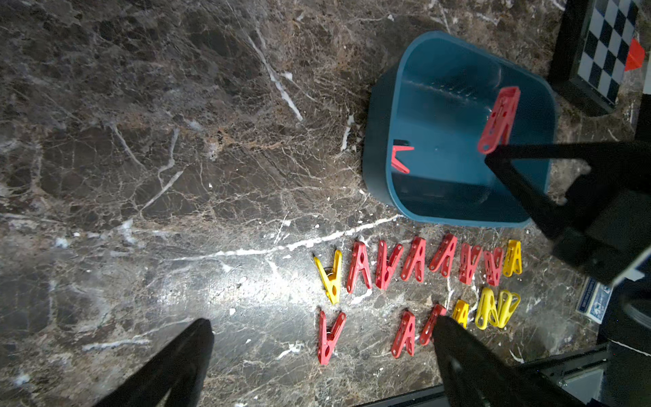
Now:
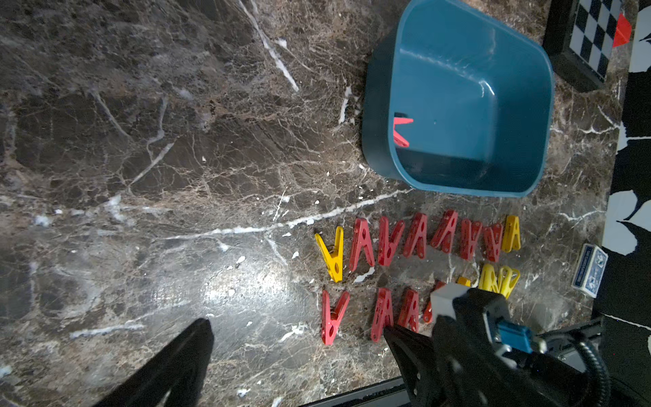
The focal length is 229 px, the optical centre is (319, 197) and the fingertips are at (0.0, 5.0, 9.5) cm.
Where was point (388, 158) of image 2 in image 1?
[385, 188]
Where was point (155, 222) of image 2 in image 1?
[163, 244]
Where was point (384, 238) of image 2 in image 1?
[382, 262]
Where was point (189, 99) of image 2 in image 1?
[199, 130]
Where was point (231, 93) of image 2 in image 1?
[238, 123]
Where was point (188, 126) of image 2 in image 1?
[197, 155]
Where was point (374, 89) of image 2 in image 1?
[375, 118]
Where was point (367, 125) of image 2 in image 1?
[368, 152]
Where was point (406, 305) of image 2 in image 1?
[403, 326]
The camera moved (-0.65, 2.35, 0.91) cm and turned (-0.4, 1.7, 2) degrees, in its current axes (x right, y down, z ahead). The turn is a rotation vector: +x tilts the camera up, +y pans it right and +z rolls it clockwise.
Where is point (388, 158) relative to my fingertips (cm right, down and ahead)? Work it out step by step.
Same point in image 1: (385, 188)
Lens distortion: small
With the camera's turn undone = (385, 188) rotated by (0.4, -1.7, -2) degrees = (377, 184)
Disparity in y = 184 - 158 = 26 px
Pixels from centre = 184 - 197 = -13 px
Depth = (focal length * move down - pixels from centre * move ahead) / disparity = (229 * 2.35 - (-13) * 0.91) / 26 = (538.15 - (-11.83)) / 26 = 549.98 / 26 = 21.2 cm
Right of the camera ≈ 6.4 cm
Down from the camera ≈ -3.4 cm
From the fingertips = (right, down, depth) - fingertips = (6.4, -3.4, 21.2) - (0.0, 5.0, 9.5) = (6.4, -8.4, 11.7) cm
If I closed now, would that point be between the fingertips? no
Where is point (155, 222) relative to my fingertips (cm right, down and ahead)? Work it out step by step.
Same point in image 1: (163, 244)
Lens distortion: small
With the camera's turn undone = (163, 244) rotated by (0.4, -1.7, -2) degrees = (155, 249)
Disparity in y = 249 - 222 = 27 px
Pixels from centre = 249 - 197 = 52 px
Depth = (focal length * move down - pixels from centre * move ahead) / disparity = (229 * 2.35 - 52 * 0.91) / 27 = (538.15 - 47.32) / 27 = 490.83 / 27 = 18.2 cm
Right of the camera = (x - centre x) * depth / focal length = (155 - 319) * 18.2 / 229 = -13.0 cm
Down from the camera = (y - centre y) * depth / focal length = (222 - 197) * 18.2 / 229 = 2.0 cm
From the fingertips = (right, down, depth) - fingertips = (-13.0, 2.0, 18.2) - (0.0, 5.0, 9.5) = (-13.0, -3.0, 8.7) cm
If I closed now, would that point be between the fingertips? no
